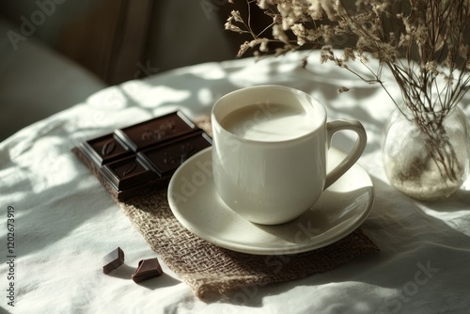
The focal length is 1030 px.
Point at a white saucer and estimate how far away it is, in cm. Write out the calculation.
Pixel: (268, 238)
Endpoints: (170, 206), (368, 213)
Size in the image = sqrt((368 - 170)**2 + (213 - 206)**2) = 198 px
True size ~ 14.7 cm
Depth = focal length * true size / size in the image = 1030 * 14.7 / 198 = 76.5 cm
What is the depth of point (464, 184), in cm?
81.9
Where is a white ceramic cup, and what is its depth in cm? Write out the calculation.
Pixel: (275, 151)
Endpoints: (213, 166), (364, 131)
Size in the image = sqrt((364 - 213)**2 + (166 - 131)**2) = 155 px
True size ~ 11.0 cm
Depth = focal length * true size / size in the image = 1030 * 11.0 / 155 = 73.1 cm
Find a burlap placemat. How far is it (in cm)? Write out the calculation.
Pixel: (221, 261)
Endpoints: (77, 154), (376, 250)
Size in the image = sqrt((376 - 77)**2 + (250 - 154)**2) = 314 px
True size ~ 22.7 cm
Depth = focal length * true size / size in the image = 1030 * 22.7 / 314 = 74.5 cm
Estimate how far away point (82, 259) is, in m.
0.761
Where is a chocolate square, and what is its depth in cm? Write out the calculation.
Pixel: (155, 131)
Endpoints: (121, 139), (192, 122)
Size in the image = sqrt((192 - 121)**2 + (139 - 122)**2) = 73 px
True size ~ 6.2 cm
Depth = focal length * true size / size in the image = 1030 * 6.2 / 73 = 87.5 cm
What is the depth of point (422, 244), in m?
0.750
